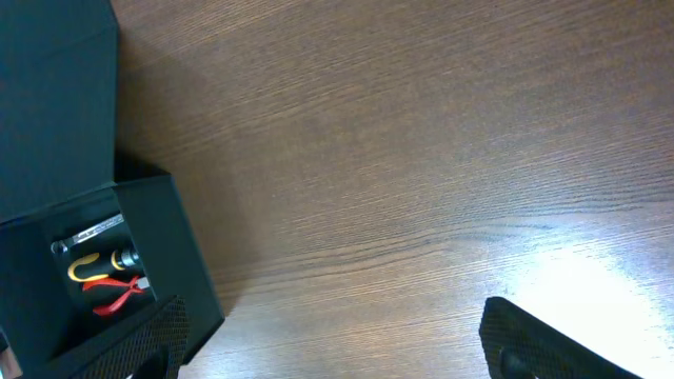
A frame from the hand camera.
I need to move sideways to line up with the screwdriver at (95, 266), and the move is 27.2 centimetres left.
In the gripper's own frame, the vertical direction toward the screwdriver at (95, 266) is down.
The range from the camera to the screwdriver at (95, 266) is 38.4 centimetres.
